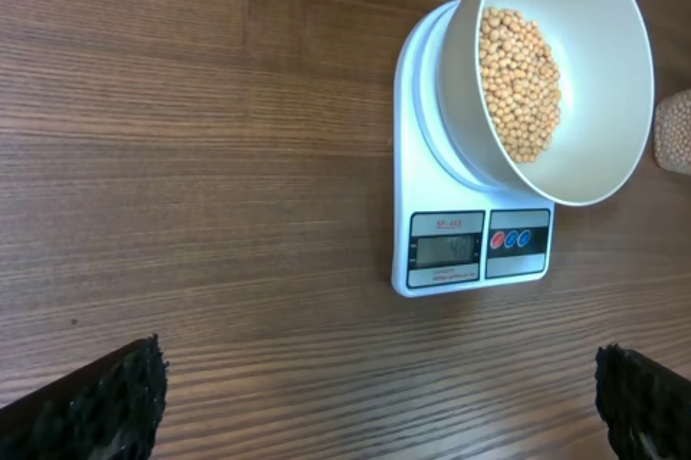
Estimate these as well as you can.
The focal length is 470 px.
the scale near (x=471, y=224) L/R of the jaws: right
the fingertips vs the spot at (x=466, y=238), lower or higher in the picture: lower
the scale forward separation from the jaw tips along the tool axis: 237 mm
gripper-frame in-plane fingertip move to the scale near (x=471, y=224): 60 mm right, then 97 mm down
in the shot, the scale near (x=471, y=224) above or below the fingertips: above
